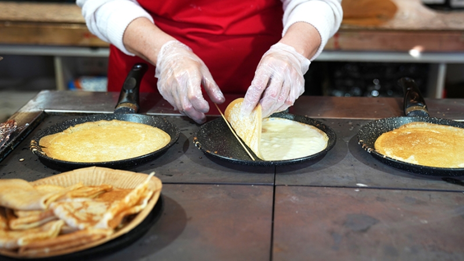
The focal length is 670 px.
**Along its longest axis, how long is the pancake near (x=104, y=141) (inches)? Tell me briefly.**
Around 8.1 inches long.

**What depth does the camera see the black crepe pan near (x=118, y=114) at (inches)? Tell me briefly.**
Roughly 45.2 inches from the viewpoint.

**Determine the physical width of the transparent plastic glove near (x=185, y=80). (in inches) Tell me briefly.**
Close to 3.5 inches.

